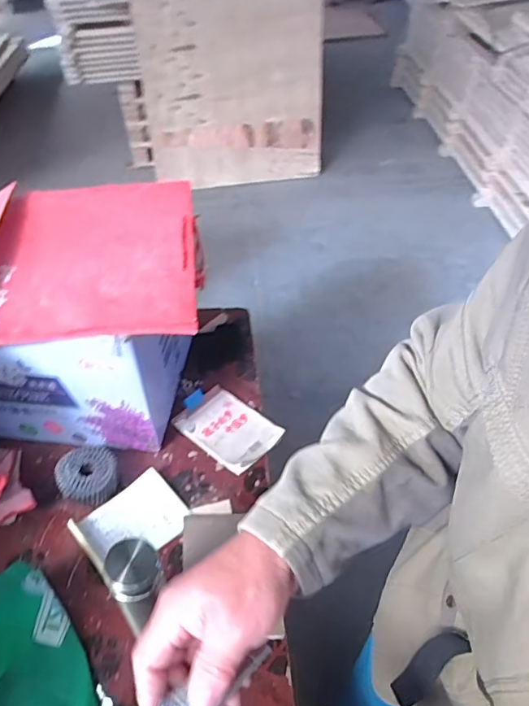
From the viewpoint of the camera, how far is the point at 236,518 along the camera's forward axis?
82.1 centimetres

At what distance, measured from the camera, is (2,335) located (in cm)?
71.6

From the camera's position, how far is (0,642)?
588 millimetres

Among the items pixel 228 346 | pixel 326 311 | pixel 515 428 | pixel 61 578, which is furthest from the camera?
pixel 326 311

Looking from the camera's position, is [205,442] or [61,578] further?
[205,442]

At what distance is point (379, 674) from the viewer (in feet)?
1.88

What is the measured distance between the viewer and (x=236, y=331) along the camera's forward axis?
1187 mm

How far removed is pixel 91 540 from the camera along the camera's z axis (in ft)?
2.54

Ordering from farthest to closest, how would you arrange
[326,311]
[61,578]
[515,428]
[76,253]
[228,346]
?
[326,311] > [228,346] > [76,253] > [61,578] > [515,428]

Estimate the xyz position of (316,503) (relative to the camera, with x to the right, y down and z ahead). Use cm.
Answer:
(3.7, 11.3, 35.3)

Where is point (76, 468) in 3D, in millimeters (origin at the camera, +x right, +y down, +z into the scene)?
(-330, 210, 830)

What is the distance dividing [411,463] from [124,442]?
2.146 ft

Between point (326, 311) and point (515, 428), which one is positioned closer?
point (515, 428)

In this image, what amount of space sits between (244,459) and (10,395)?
0.43 m

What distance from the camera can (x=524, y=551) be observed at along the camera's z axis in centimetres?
28.9

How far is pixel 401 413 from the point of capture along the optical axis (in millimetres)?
396

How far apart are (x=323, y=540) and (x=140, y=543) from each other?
31.9cm

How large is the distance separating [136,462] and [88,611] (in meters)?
0.28

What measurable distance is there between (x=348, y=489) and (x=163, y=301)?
48.9cm

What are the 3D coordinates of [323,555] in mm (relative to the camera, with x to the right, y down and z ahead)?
(42, 152, 350)

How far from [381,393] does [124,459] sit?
24.85 inches

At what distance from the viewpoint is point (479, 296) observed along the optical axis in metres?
0.33

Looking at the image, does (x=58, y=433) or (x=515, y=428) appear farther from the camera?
(x=58, y=433)
